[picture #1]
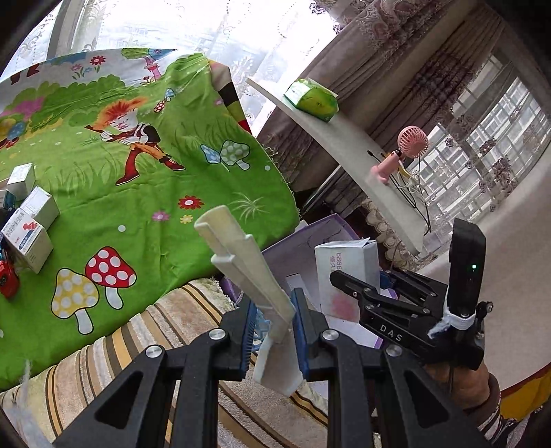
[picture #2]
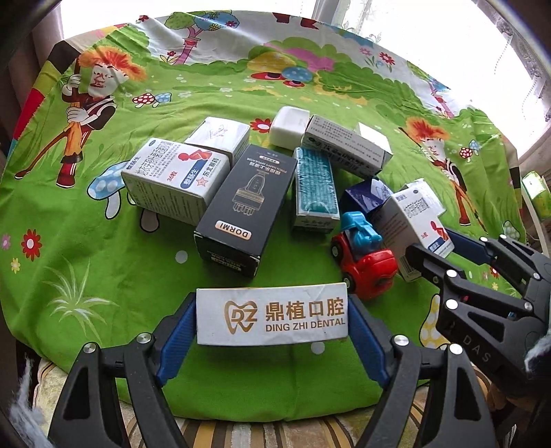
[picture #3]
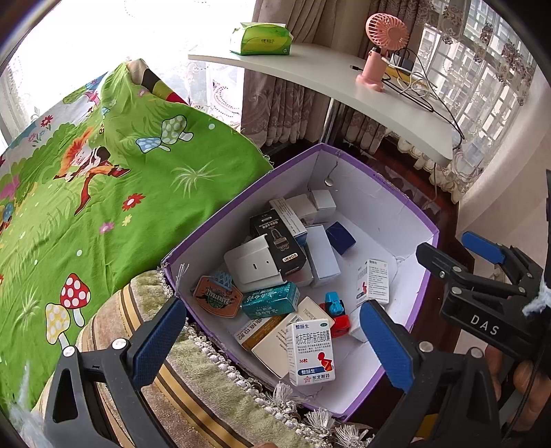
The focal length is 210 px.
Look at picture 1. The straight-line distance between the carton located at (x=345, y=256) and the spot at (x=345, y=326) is 24.7 centimetres.
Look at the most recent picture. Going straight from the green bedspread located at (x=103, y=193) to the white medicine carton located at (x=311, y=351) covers 35.2 centimetres.
